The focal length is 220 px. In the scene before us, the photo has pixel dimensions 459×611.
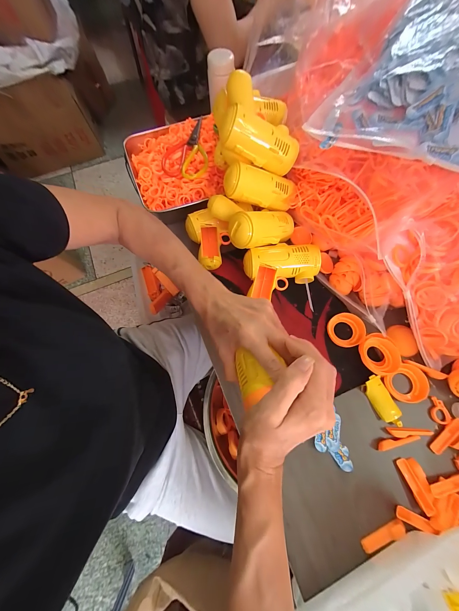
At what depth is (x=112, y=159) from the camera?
151.5cm

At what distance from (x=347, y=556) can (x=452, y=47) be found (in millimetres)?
642

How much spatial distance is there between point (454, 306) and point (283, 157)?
1.140 ft

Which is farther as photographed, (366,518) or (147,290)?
(147,290)

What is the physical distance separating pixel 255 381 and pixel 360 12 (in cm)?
58.5

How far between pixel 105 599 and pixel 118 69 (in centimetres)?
319.1

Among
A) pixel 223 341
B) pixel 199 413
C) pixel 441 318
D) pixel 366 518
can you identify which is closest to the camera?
pixel 223 341

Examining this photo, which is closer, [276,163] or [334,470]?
[334,470]

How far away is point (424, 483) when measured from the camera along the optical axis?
11.83 inches

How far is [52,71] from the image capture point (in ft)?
3.658

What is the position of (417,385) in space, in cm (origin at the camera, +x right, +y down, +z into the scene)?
(29.5, 12.6, 34.3)

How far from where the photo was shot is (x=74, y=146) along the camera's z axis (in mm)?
1437

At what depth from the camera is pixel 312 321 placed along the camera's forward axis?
393 mm

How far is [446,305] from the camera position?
321mm

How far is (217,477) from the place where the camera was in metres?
0.452

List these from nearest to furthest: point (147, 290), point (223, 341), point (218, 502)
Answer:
point (223, 341) → point (218, 502) → point (147, 290)

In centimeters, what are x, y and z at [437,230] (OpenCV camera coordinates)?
(31.3, -11.3, 32.9)

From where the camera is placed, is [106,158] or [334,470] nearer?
[334,470]

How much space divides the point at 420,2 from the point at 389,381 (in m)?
0.569

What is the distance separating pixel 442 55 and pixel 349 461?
540 mm

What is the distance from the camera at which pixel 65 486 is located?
0.541 ft

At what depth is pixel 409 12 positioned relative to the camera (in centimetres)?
31.6

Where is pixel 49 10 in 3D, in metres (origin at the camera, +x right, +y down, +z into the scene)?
(-0.978, -1.608, 1.191)
